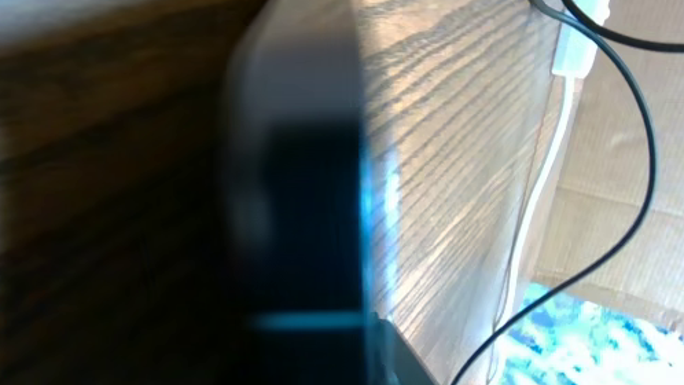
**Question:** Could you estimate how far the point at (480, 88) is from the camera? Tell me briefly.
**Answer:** Around 0.210 meters.

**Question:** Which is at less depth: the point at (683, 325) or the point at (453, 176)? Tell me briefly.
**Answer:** It's the point at (453, 176).

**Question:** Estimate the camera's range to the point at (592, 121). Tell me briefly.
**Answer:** The depth is 0.782 meters.

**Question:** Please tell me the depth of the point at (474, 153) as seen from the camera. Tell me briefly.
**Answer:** Approximately 0.232 meters.

